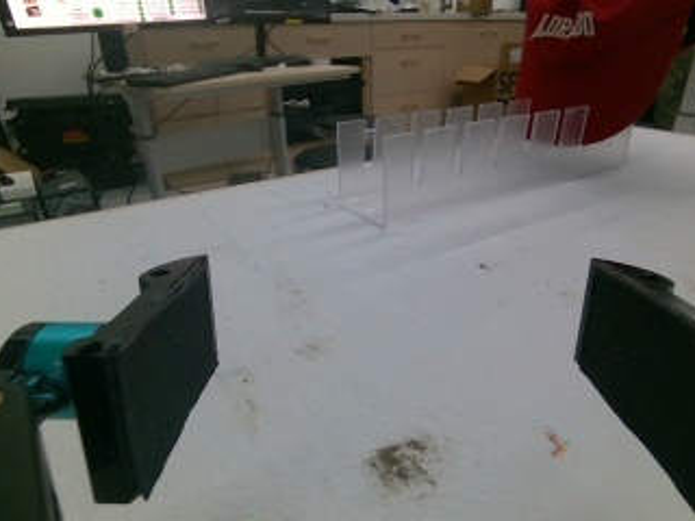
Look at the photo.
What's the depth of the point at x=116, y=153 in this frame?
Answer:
244.8 cm
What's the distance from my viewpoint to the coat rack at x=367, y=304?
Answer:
This photo doesn't show any coat rack.
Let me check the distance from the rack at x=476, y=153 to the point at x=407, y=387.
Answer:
23.0 cm
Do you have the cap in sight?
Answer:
yes
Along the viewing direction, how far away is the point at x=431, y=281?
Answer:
27.9 cm
